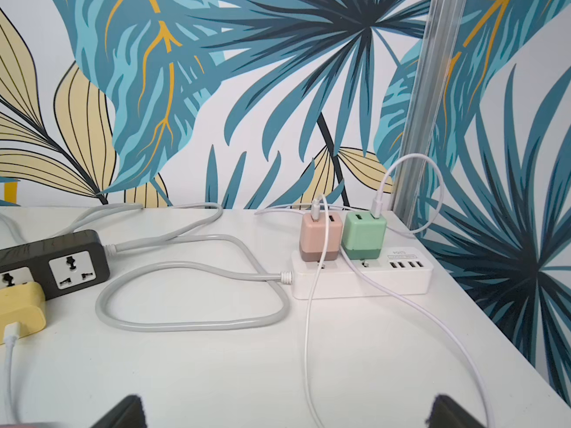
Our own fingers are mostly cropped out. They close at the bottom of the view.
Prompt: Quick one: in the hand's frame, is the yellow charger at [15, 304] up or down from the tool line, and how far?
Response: 7.1 cm down.

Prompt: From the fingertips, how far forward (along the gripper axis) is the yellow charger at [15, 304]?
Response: 14.2 cm.

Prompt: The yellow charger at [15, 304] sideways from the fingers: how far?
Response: 23.9 cm to the left.

